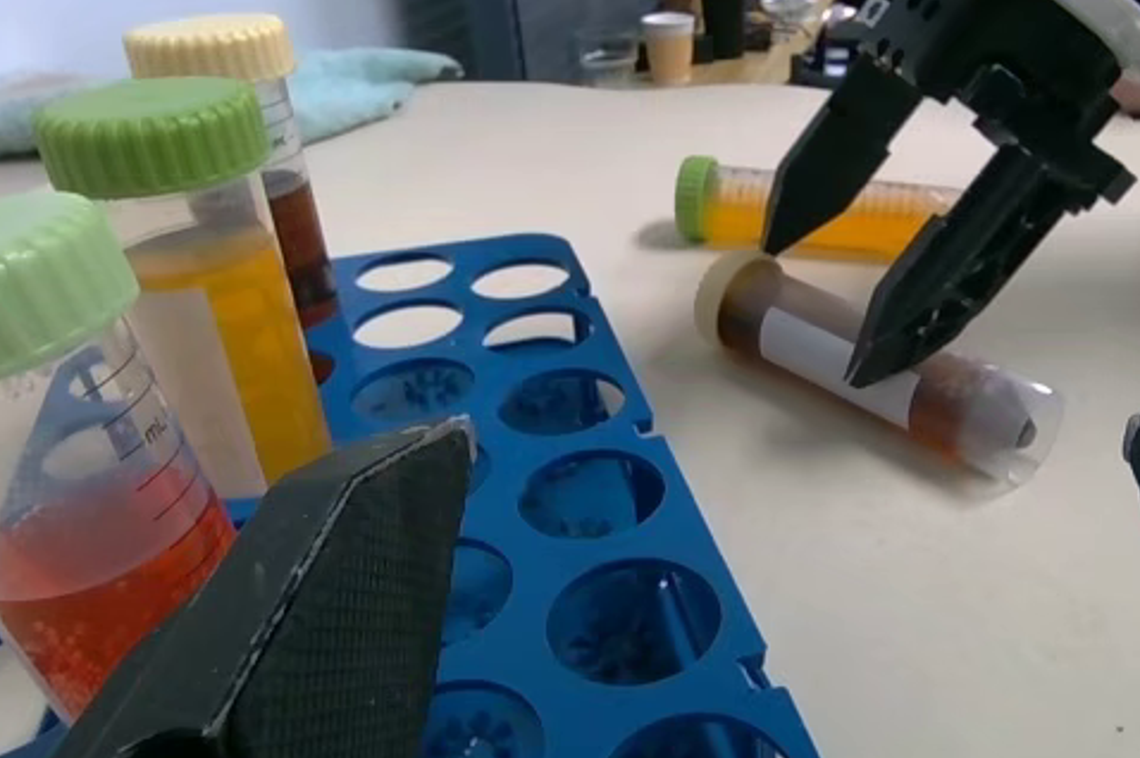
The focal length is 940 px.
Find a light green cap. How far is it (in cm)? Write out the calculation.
Position in the image: (699, 172)
Opposite edges: (685, 238), (701, 156)
Span in pixels = √((701 - 685)² + (238 - 156)²) = 84 px
True span ≈ 3.6 cm
Distance = focal length × true span / span in pixels = 940 × 3.6 / 84 = 40.3 cm
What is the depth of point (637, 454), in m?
0.197
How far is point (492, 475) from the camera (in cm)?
19.3
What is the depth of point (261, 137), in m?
0.175
